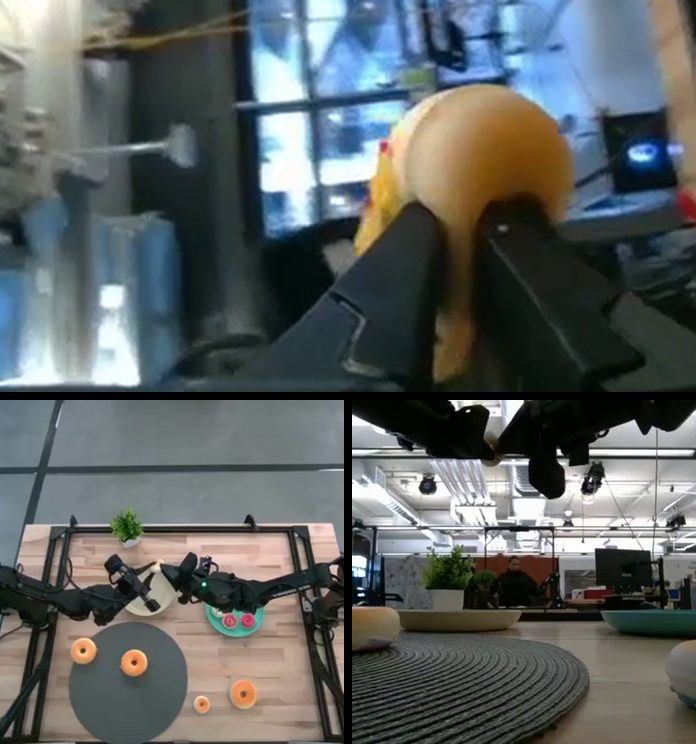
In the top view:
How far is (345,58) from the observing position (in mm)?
4372

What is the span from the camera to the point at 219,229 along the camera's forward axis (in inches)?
170.93

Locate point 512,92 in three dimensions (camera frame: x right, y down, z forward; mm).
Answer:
(26, -17, 108)

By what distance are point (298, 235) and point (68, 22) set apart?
4.17 m

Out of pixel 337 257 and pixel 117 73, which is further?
pixel 117 73

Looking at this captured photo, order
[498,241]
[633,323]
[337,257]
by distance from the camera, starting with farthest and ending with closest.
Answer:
[337,257] → [498,241] → [633,323]

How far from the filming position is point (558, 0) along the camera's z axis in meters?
3.67

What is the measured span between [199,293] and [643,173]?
299.6 cm

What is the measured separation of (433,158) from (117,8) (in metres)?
4.77

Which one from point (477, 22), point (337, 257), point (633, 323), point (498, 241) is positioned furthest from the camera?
point (477, 22)

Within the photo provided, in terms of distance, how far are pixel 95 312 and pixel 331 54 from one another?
6.616ft

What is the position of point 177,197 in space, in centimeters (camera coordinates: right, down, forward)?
(-103.0, -0.6, 435.3)

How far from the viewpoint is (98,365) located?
11.647ft

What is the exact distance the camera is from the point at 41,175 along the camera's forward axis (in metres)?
3.58

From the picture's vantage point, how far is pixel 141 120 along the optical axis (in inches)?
174.33

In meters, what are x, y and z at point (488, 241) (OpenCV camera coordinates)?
(0.019, 0.006, 0.095)

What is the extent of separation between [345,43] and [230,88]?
0.78m

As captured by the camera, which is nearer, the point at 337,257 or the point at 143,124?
the point at 337,257

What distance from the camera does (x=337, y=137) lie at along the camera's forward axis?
4.35m

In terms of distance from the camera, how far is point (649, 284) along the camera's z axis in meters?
0.53

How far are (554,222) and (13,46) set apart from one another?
152.59 inches

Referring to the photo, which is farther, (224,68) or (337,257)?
(224,68)

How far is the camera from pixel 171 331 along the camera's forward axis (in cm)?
413.9
